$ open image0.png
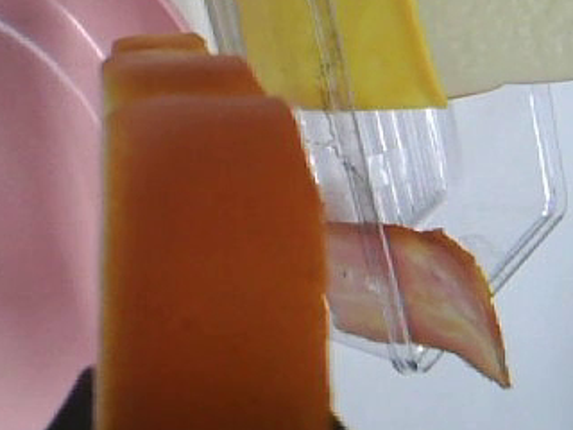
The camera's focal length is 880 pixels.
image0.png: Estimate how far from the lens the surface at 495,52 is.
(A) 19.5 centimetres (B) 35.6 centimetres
(B) 35.6 centimetres
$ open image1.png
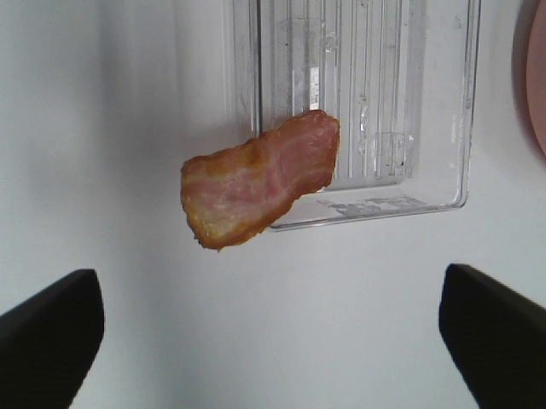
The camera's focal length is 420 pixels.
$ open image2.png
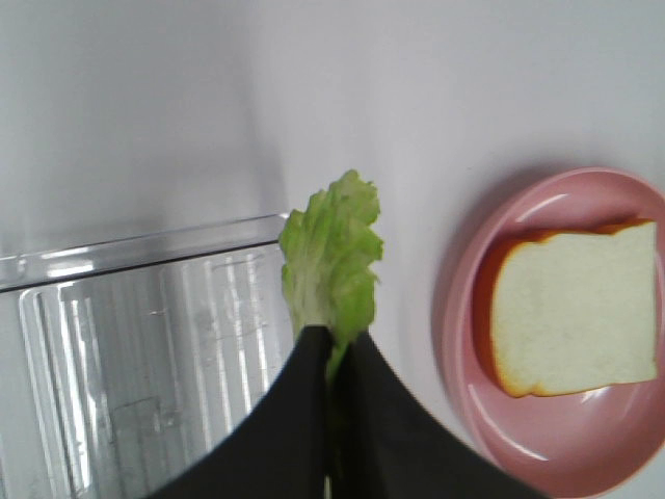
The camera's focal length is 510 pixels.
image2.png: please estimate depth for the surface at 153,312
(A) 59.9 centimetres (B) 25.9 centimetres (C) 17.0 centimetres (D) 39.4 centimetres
(B) 25.9 centimetres
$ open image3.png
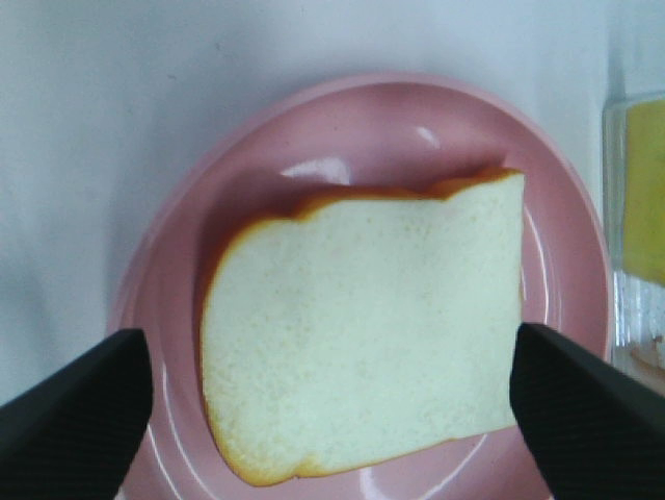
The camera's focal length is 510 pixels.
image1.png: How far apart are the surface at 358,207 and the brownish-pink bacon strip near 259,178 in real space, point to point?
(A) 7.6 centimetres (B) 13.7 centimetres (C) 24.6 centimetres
(A) 7.6 centimetres
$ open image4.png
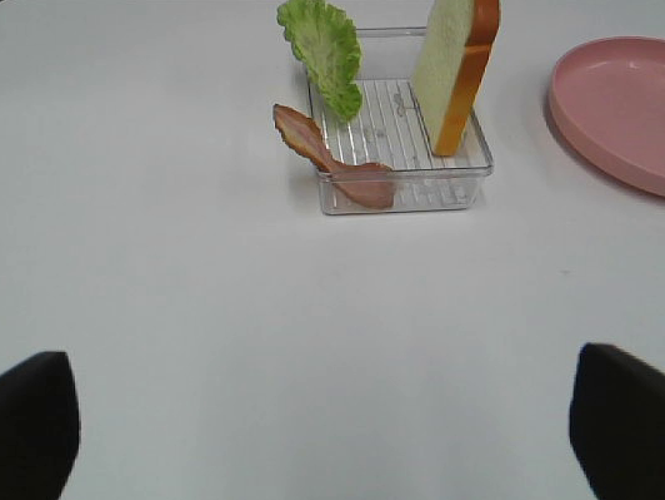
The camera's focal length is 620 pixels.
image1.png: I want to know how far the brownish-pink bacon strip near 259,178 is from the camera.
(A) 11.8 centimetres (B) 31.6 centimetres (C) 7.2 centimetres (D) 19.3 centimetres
(D) 19.3 centimetres
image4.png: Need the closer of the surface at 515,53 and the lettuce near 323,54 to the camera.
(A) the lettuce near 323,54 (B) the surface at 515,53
(A) the lettuce near 323,54
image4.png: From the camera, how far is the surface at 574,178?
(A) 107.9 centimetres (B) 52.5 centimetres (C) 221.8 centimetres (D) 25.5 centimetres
(B) 52.5 centimetres
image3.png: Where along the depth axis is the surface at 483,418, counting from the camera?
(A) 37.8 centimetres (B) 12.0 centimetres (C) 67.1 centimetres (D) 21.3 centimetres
(D) 21.3 centimetres
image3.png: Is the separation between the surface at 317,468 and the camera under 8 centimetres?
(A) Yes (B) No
(B) No
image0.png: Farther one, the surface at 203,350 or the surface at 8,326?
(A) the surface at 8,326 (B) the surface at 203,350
(A) the surface at 8,326
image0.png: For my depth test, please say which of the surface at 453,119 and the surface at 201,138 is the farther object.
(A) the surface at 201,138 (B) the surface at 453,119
(B) the surface at 453,119
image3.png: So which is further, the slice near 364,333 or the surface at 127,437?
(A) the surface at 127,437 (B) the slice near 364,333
(B) the slice near 364,333
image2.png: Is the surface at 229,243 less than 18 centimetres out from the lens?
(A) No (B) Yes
(A) No
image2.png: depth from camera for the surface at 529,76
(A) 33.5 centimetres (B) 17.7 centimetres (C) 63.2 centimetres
(A) 33.5 centimetres
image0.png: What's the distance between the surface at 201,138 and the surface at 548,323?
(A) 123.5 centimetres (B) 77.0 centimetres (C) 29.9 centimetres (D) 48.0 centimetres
(D) 48.0 centimetres
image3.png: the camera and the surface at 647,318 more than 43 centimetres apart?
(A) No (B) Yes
(A) No
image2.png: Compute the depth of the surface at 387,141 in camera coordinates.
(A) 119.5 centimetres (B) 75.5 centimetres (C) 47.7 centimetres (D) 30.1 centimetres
(D) 30.1 centimetres
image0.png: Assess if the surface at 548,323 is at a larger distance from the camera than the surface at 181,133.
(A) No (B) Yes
(B) Yes
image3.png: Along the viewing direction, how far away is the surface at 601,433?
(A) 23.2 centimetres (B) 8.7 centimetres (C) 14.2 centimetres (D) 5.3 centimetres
(B) 8.7 centimetres
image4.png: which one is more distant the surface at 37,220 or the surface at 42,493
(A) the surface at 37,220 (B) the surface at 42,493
(A) the surface at 37,220
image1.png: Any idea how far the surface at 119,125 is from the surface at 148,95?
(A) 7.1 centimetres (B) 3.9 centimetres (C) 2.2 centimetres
(C) 2.2 centimetres
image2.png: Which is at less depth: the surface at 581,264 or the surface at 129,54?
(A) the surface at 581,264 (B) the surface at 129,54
(B) the surface at 129,54
